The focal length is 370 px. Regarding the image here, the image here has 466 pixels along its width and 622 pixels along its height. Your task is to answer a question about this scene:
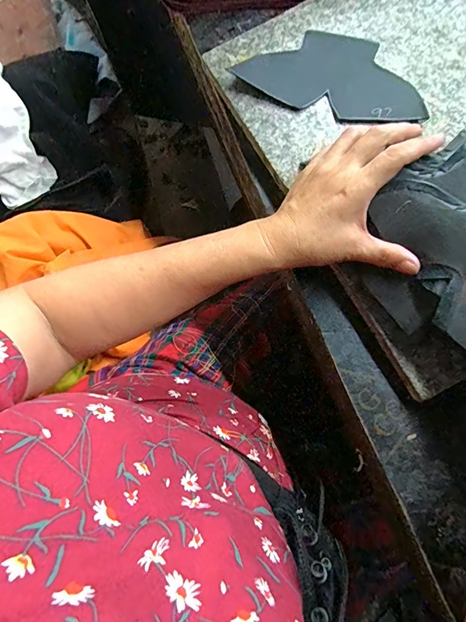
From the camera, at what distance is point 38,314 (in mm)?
288

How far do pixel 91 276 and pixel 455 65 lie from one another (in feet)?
1.346

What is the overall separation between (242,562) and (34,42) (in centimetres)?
88.0

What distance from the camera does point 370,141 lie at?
29.2 cm

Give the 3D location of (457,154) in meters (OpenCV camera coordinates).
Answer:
(0.173, -0.120, 0.282)

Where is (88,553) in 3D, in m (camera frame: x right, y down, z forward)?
(-0.070, 0.118, 0.178)

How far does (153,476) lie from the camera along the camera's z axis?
25.1cm

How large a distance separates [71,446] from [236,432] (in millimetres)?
203

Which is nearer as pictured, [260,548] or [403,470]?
[260,548]

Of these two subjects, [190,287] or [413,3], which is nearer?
[190,287]

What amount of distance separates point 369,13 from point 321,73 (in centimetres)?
9.2

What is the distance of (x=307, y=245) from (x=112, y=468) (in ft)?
0.709

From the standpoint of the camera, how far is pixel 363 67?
375mm

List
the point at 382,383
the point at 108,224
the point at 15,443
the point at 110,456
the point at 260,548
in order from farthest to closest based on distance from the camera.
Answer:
the point at 108,224
the point at 382,383
the point at 260,548
the point at 110,456
the point at 15,443

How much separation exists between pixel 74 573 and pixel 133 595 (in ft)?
0.114

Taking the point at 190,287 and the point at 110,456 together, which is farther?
the point at 190,287

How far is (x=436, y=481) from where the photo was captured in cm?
31.7

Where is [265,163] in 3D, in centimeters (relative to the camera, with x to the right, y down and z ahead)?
(3.2, -14.8, 36.8)

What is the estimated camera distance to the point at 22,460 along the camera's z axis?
0.195 m

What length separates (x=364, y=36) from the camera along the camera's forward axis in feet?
1.255

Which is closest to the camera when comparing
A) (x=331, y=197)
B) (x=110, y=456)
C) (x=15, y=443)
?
(x=15, y=443)

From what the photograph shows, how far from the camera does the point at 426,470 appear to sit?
0.318 meters

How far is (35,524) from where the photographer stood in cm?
17.6
